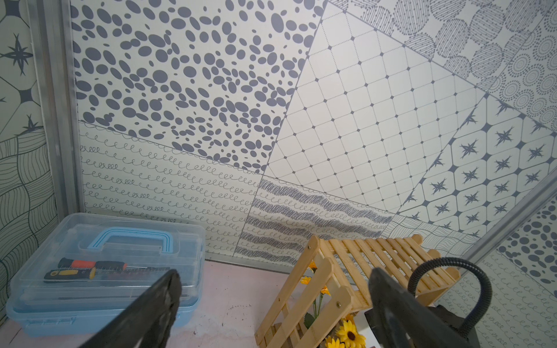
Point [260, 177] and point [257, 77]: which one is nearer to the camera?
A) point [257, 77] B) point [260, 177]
A

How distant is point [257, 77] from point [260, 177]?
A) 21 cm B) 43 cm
A

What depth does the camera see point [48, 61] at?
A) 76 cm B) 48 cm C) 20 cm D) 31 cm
D

